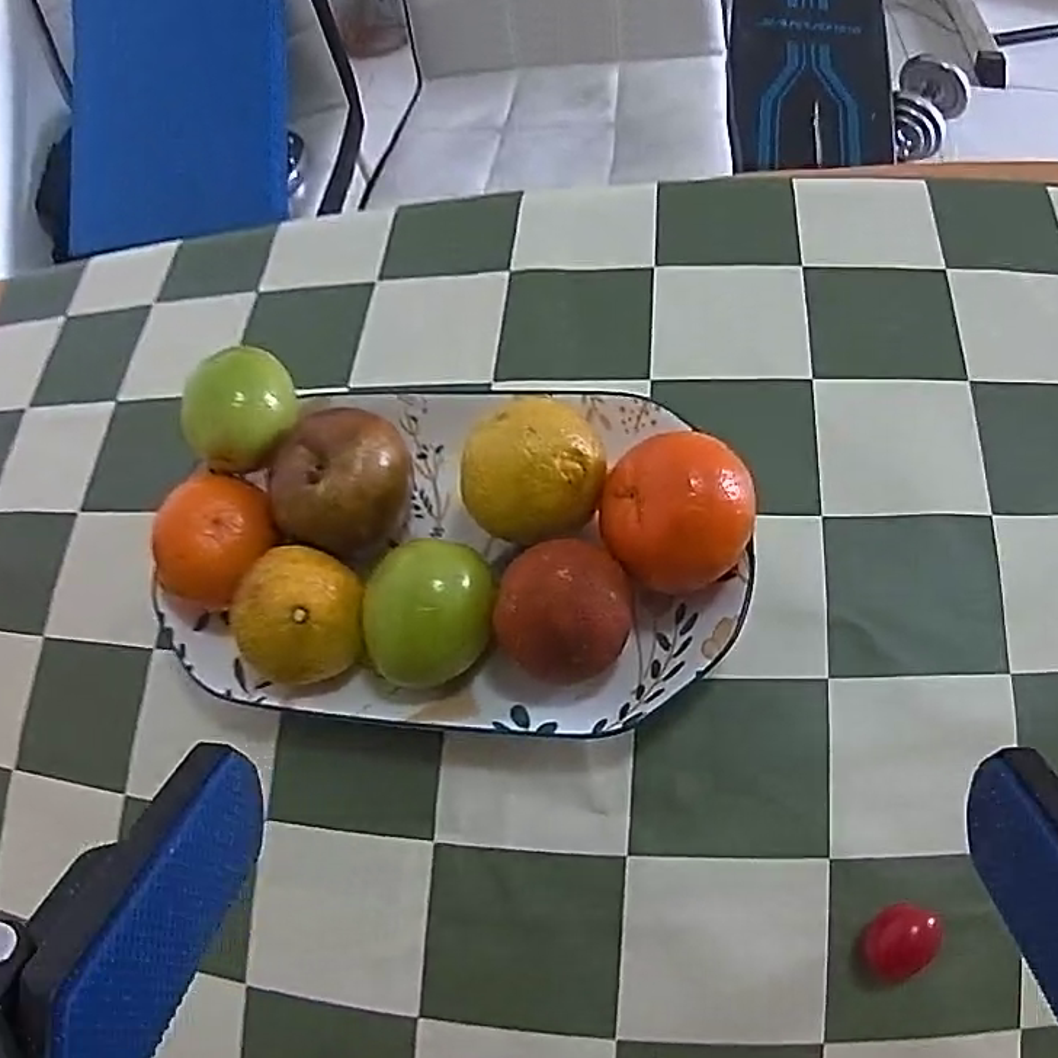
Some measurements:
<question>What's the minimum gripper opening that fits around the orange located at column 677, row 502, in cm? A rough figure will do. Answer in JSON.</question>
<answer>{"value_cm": 6}</answer>
